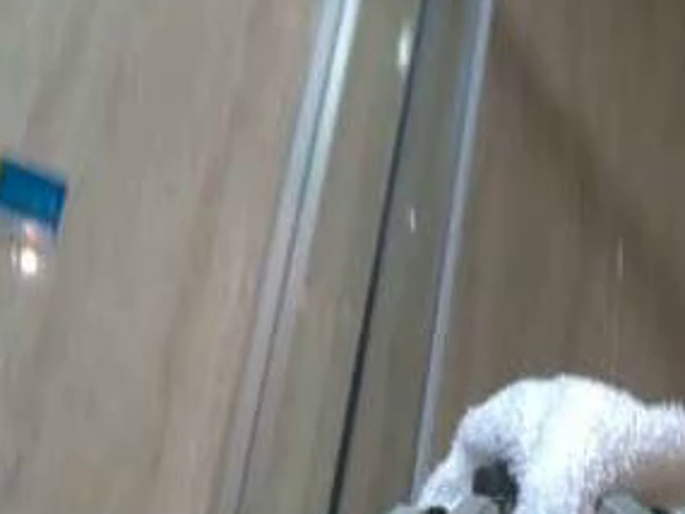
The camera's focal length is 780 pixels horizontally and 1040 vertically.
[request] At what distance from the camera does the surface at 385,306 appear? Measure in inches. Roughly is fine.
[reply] 24 in
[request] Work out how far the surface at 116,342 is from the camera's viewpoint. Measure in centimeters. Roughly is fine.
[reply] 93 cm
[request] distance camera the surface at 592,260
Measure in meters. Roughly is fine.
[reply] 1.16 m
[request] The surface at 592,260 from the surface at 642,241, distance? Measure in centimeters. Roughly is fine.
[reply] 10 cm
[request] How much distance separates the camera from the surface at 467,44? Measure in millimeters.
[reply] 619 mm
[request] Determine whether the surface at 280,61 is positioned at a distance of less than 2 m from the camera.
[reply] Yes
